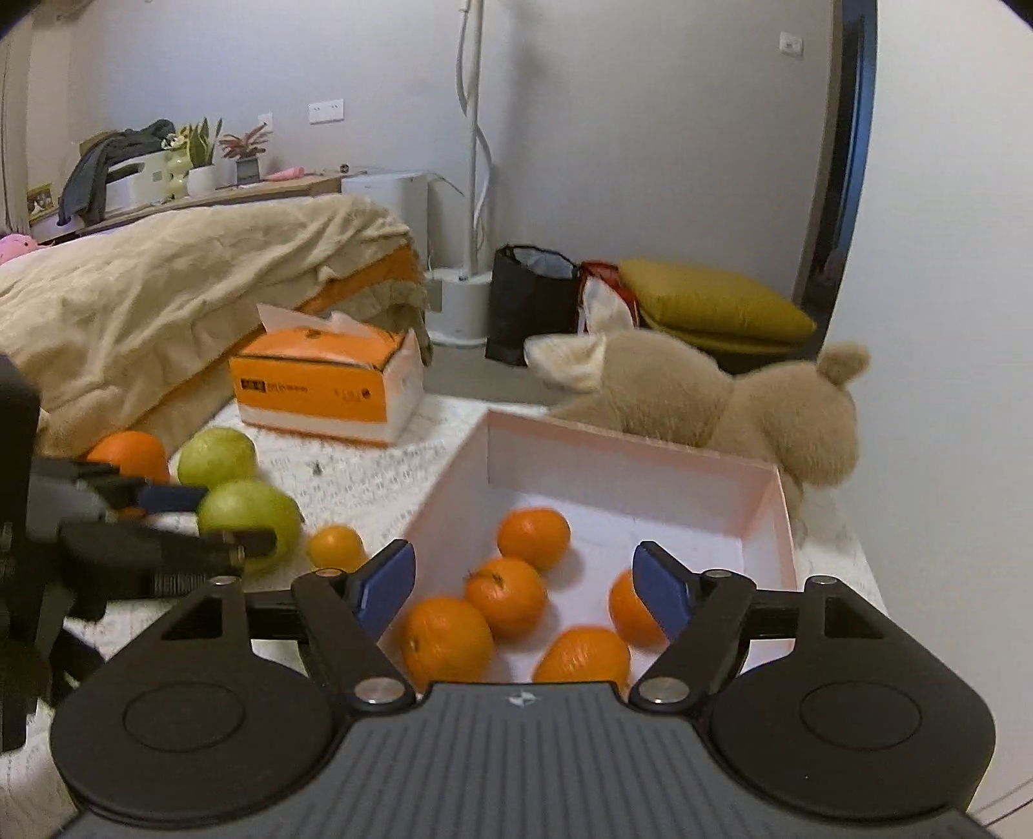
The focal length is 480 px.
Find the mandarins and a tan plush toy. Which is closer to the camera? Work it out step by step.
Mandarins: at (507, 593), depth ≈ 23.2 cm
Tan plush toy: at (742, 406), depth ≈ 30.3 cm
Compare the depths: 23.2 < 30.3
Closer to the camera: mandarins
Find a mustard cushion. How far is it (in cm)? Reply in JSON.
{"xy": [710, 303], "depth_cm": 128.2}
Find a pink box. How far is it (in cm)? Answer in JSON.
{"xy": [446, 497], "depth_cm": 26.8}
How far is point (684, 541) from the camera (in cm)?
30.9
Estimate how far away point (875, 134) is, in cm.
52.1
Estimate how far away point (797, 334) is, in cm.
129.5
